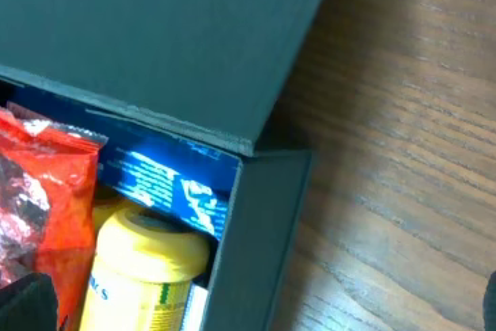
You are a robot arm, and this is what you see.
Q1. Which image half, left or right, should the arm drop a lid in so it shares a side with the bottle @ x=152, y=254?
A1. Left

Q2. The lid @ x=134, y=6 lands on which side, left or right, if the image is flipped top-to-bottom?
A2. Left

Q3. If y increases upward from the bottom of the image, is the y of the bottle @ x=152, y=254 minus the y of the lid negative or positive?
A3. Negative

